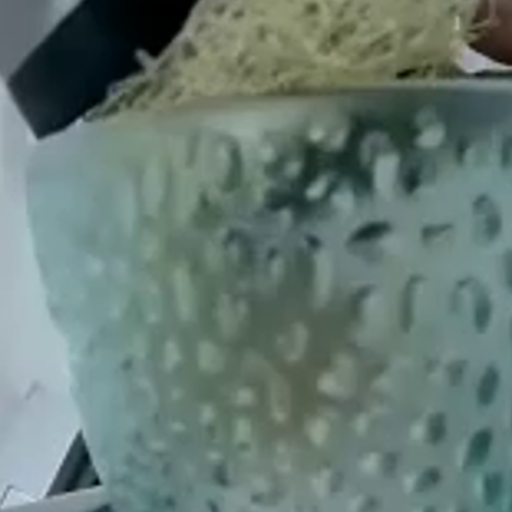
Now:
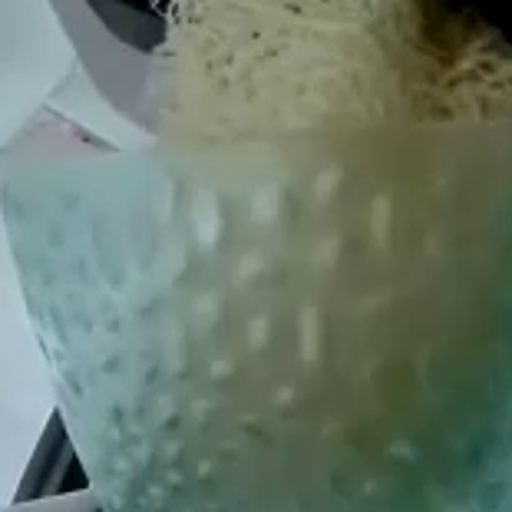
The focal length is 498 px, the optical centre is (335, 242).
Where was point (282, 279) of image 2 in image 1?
moved
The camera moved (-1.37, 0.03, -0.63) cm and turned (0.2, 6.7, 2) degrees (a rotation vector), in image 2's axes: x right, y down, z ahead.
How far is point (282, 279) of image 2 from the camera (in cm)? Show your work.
In image 1: it moved, so can't triangulate
Depth by eye ≈ 5.3 cm
